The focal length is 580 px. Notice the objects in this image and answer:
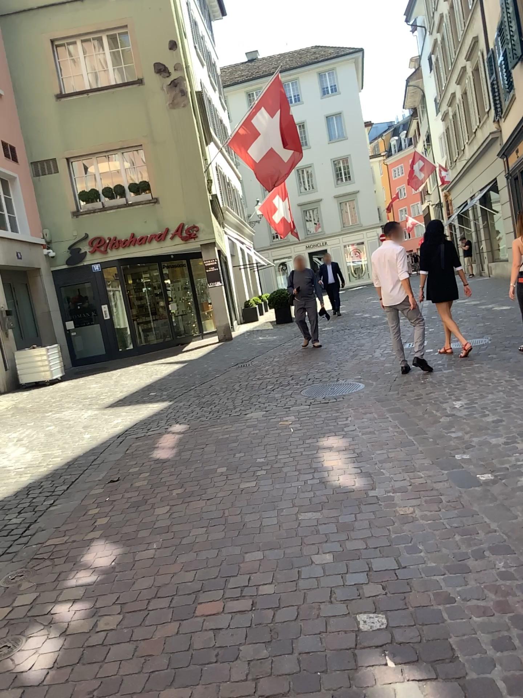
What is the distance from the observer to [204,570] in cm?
284

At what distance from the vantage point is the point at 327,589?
2498 mm

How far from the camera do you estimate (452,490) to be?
3.31 metres

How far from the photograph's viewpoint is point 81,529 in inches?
145

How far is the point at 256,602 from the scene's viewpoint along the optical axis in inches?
97.5

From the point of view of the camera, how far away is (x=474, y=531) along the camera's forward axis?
2799 millimetres

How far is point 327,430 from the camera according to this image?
482cm

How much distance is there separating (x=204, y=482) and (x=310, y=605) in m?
1.84

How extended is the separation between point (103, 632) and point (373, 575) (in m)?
1.18

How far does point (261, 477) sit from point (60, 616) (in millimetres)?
1676

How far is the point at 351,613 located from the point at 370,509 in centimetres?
98

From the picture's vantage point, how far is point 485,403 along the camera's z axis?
484cm

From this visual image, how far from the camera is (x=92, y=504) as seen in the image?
4.10 meters

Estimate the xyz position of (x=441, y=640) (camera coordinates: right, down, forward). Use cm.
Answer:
(63, 104, 206)

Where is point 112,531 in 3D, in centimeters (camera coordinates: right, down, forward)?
(-92, 112, 354)

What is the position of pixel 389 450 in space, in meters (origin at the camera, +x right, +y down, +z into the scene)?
(0.91, 0.73, 4.14)
